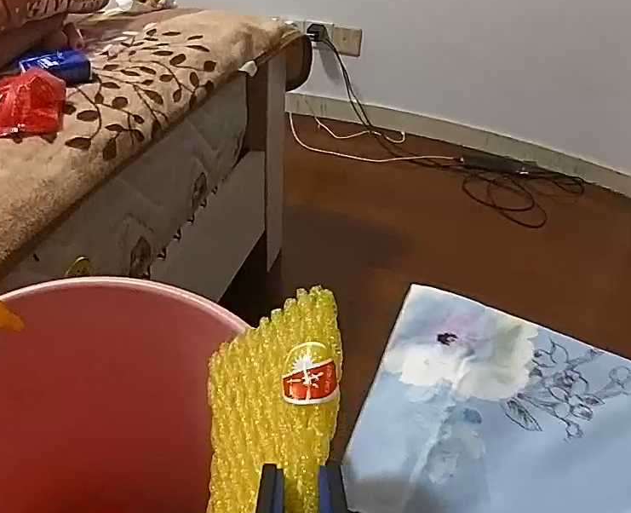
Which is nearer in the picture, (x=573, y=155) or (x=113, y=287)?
(x=113, y=287)

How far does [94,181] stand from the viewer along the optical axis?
438 mm

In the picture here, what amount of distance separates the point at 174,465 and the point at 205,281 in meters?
0.470

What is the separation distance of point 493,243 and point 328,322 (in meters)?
1.156

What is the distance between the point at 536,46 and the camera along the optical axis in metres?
1.364

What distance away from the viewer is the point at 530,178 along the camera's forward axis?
1.491 metres

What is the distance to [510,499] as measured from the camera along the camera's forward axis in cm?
20.2

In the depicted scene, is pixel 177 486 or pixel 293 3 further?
pixel 293 3

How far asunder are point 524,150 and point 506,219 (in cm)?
36.8

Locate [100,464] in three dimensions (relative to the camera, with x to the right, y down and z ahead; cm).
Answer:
(-13.7, 12.8, 29.3)

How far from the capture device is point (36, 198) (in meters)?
0.381

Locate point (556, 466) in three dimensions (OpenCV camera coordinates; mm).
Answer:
(116, 95, 215)

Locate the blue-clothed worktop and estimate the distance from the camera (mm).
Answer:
(519, 478), 210 mm

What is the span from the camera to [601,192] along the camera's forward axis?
4.929ft

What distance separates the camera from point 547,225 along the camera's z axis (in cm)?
130.8

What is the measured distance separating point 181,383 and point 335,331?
14.1 centimetres

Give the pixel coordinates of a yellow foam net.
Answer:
(277, 418)

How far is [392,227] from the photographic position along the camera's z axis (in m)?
1.245

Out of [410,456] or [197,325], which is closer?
[410,456]
